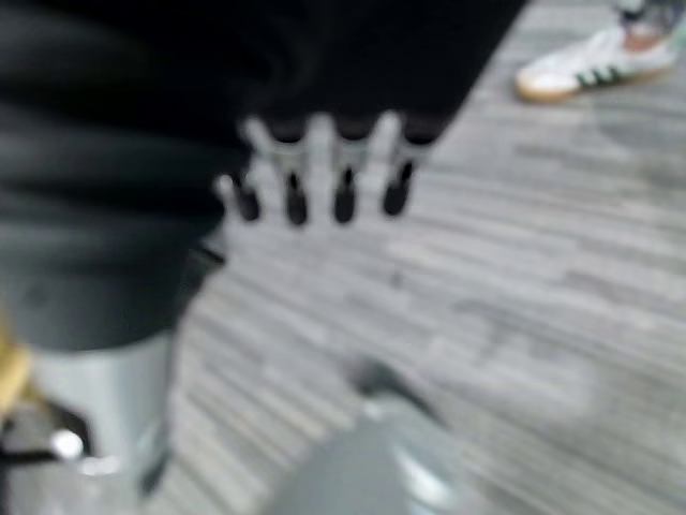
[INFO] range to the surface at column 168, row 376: 7 inches.
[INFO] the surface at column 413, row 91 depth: 3 inches.
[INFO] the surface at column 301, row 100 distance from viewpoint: 3 inches.
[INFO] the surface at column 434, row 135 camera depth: 4 inches.
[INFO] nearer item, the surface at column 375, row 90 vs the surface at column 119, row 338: The surface at column 375, row 90.
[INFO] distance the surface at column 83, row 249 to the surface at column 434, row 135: 4 inches.
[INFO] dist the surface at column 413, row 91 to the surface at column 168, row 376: 7 inches.
